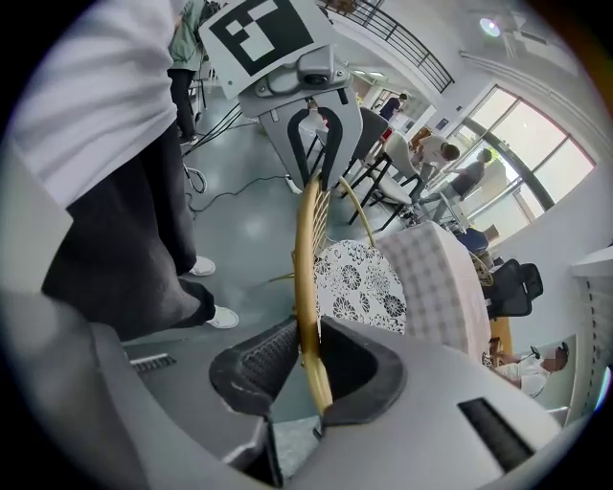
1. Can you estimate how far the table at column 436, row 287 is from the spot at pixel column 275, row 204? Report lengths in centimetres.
109.6 cm
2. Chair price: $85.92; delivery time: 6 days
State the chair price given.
$85.92
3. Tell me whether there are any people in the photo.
Yes, several people are visible in the room.
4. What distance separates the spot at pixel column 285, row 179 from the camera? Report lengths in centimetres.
124.8 cm
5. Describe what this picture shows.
A wide-angle view of a bright indoor room shows grippers holding the golden frame of a chair with a patterned white seat, beside a table with a checked cloth, with people and more chairs around.
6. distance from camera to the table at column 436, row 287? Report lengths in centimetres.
44.2 cm
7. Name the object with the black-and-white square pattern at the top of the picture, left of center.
It is a square marker tag with a black-and-white pattern, mounted on a gripper.
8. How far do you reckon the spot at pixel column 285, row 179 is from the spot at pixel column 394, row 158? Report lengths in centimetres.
98.8 cm
